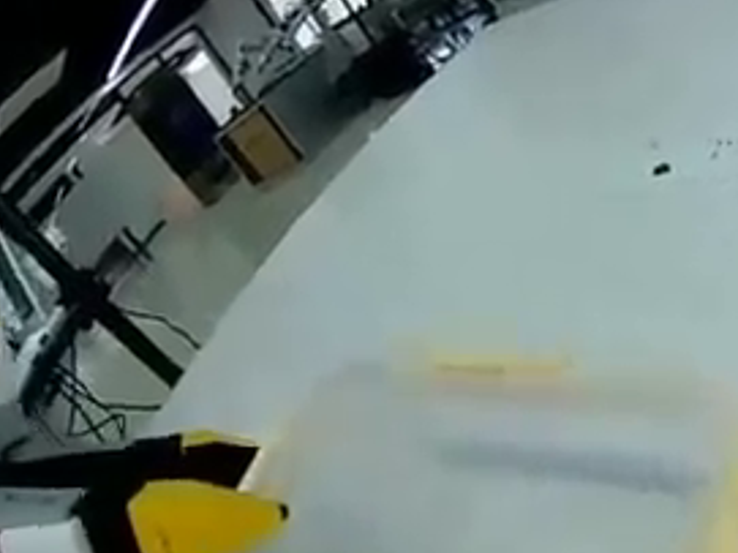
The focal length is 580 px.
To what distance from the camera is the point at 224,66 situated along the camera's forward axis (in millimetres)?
5835

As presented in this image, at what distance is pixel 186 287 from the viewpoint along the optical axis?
437.5 centimetres

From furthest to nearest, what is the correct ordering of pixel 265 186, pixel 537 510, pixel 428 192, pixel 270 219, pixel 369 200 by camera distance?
pixel 265 186 > pixel 270 219 > pixel 369 200 > pixel 428 192 > pixel 537 510

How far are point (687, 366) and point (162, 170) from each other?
6.458 metres

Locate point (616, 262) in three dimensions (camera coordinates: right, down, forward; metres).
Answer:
(0.126, -0.008, 0.275)

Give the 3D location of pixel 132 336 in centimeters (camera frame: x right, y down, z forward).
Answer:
(-38.3, 8.3, 85.5)

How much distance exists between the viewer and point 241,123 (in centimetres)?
486.8

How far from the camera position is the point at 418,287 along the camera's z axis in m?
0.396

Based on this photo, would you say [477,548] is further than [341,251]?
No

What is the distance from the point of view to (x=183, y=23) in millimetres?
5663

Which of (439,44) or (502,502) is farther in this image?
(439,44)

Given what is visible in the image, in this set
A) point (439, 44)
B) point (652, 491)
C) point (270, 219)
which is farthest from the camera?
point (439, 44)

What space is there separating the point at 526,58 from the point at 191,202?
5956 mm

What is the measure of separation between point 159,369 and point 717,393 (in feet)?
2.777

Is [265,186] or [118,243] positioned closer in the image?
[265,186]

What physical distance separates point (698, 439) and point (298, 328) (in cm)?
35.9

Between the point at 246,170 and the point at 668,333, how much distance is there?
5306 mm

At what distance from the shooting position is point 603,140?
1.262 ft

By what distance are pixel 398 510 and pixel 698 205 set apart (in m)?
0.219

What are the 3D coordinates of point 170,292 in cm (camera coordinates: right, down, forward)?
(-167.8, 10.5, 458.8)

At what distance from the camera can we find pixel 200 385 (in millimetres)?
562

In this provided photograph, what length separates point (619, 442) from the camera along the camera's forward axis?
0.645ft

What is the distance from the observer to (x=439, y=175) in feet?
1.743
